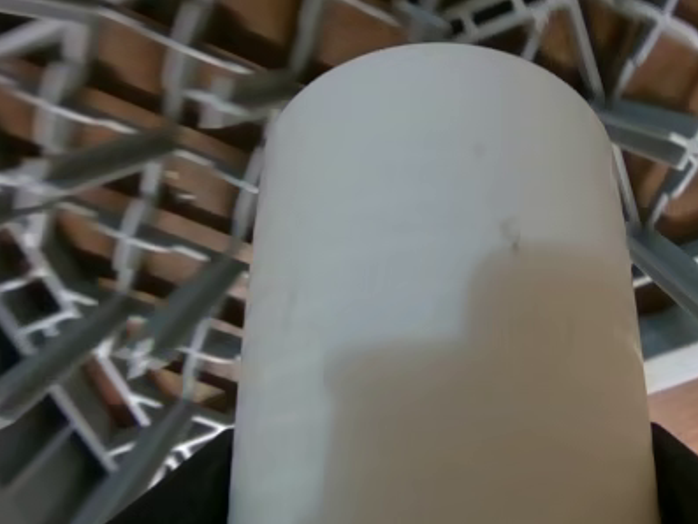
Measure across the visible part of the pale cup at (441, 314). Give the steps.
Actual size ≈ 5.8 cm
Edges: (247, 314), (635, 314)
Apparent size = 635 − 247 = 388 px
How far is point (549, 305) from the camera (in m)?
0.074
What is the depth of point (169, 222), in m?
0.242
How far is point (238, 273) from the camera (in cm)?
23.3
